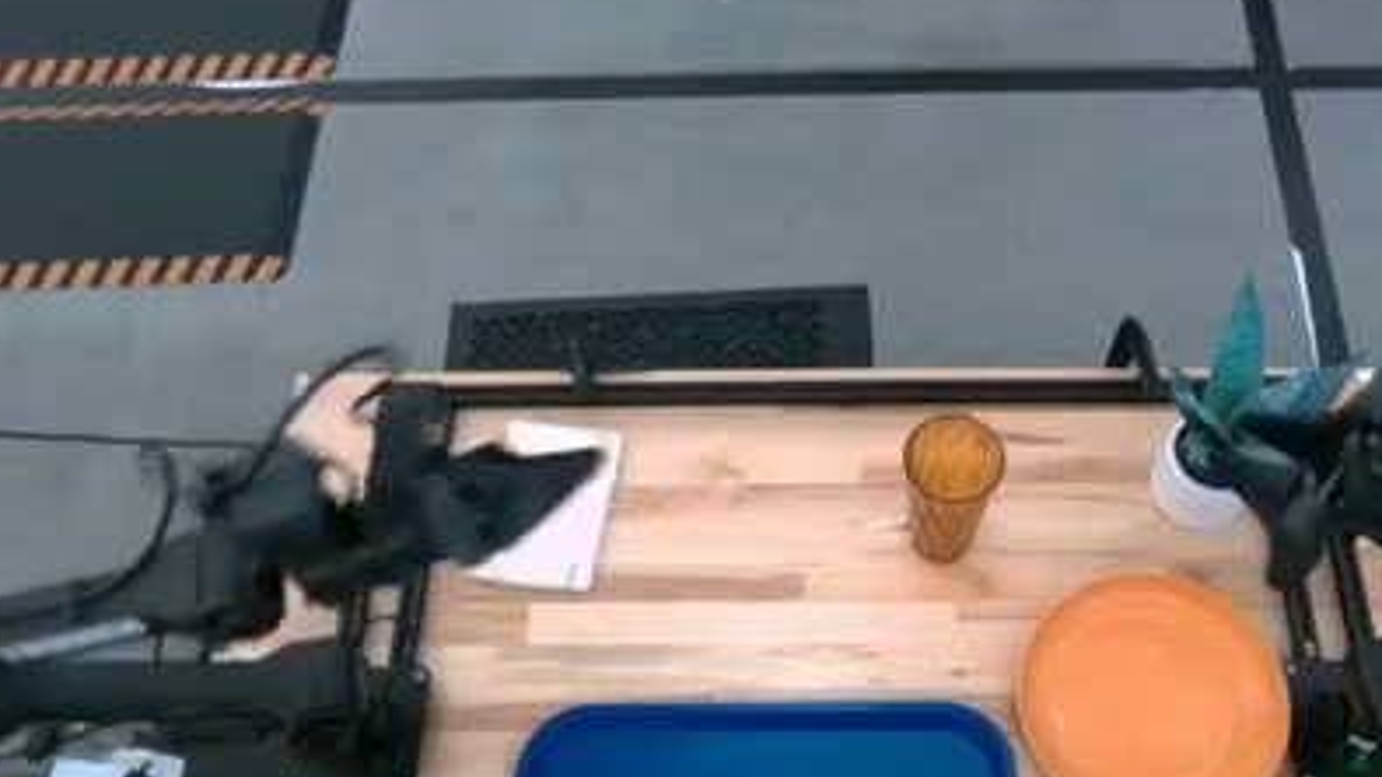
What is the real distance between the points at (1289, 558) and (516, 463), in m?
0.51
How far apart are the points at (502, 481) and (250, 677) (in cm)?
34.7
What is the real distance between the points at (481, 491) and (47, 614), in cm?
29.7
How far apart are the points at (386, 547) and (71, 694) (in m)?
0.30
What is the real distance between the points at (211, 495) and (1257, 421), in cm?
66.3
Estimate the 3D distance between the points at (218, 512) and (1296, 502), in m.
0.63
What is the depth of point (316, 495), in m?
0.66
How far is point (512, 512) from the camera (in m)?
0.71
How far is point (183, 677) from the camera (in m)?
0.85
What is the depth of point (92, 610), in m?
0.71
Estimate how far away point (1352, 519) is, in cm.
68.9
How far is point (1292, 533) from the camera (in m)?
0.65
